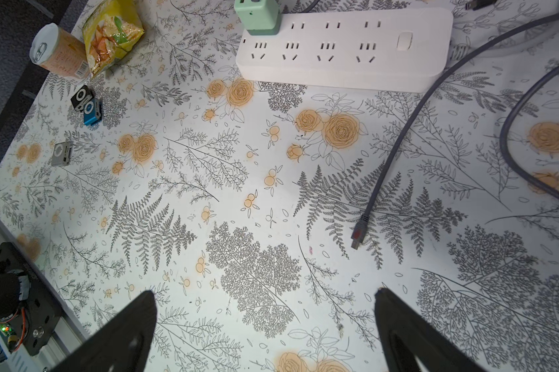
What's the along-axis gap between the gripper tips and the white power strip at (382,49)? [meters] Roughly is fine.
Something like 0.20 meters.
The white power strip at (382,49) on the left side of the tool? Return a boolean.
false
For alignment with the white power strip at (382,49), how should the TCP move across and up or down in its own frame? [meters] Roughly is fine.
Go 0.12 meters to the right and 0.09 meters up.
